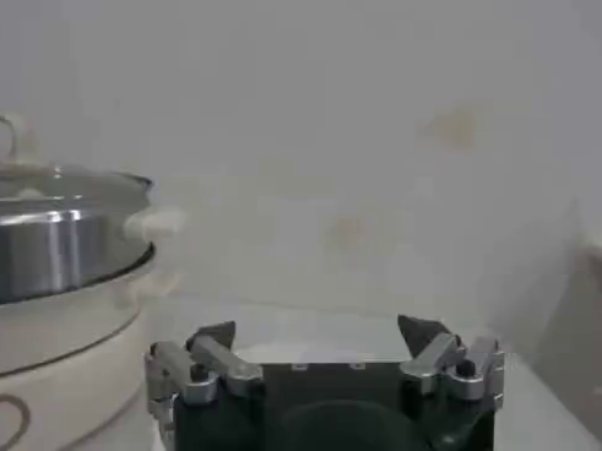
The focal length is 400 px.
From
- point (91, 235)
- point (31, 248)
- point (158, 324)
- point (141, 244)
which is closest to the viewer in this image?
point (31, 248)

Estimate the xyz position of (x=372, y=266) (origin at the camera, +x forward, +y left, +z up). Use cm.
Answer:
(66.2, -11.7, -6.8)

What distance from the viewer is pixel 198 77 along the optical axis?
2.043 feet

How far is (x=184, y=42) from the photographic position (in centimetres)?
61.4

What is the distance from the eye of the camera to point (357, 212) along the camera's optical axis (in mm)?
646

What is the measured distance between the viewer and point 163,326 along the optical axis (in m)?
0.574

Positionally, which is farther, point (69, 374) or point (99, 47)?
point (99, 47)

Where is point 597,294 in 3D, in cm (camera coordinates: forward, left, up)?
(64.4, -48.4, -11.3)

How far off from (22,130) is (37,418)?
24.6 cm

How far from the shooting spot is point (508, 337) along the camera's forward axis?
669 millimetres

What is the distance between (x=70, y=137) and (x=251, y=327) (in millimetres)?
429

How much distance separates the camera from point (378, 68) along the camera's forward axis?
601 mm

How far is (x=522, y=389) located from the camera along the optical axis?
484 millimetres

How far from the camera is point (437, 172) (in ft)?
2.050

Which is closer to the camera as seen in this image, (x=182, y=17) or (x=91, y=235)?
(x=91, y=235)

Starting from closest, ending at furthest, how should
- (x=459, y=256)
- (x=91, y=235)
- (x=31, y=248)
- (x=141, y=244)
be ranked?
(x=31, y=248)
(x=91, y=235)
(x=141, y=244)
(x=459, y=256)

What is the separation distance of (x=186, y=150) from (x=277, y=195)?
16.3 centimetres

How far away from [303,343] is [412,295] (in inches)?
8.62

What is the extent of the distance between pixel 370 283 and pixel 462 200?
0.198 m

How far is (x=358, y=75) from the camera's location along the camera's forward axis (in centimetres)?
60.5

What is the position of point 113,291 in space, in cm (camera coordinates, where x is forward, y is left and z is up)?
(33.9, 16.0, -5.6)

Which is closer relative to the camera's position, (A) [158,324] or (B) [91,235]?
(B) [91,235]

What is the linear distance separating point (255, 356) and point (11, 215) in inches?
11.54
